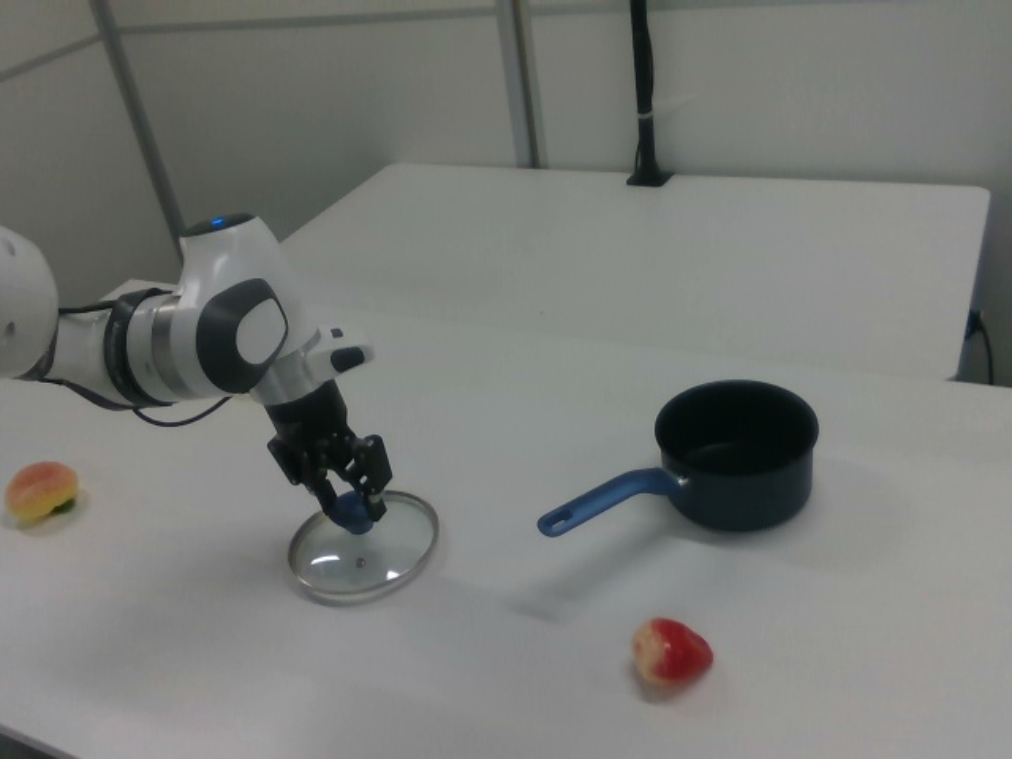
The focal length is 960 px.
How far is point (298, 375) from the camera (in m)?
0.92
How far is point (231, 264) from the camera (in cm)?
84.4
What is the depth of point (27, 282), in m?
0.62
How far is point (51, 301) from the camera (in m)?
0.64
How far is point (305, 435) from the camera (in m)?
0.96
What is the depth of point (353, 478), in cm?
99.6
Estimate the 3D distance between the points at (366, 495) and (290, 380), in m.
0.16
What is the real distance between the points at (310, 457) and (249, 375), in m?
0.20
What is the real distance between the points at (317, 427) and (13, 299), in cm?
38.5
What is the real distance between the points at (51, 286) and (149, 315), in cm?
18.1
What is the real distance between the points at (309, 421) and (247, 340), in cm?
15.1
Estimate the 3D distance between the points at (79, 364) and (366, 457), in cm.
28.3
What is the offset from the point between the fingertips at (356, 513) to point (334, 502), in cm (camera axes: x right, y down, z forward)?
-2.7, -1.0, 1.5
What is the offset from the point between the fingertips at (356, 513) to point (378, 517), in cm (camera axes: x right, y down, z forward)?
2.8, 0.2, -2.5
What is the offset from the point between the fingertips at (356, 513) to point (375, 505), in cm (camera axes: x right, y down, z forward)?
2.6, -1.4, -3.7
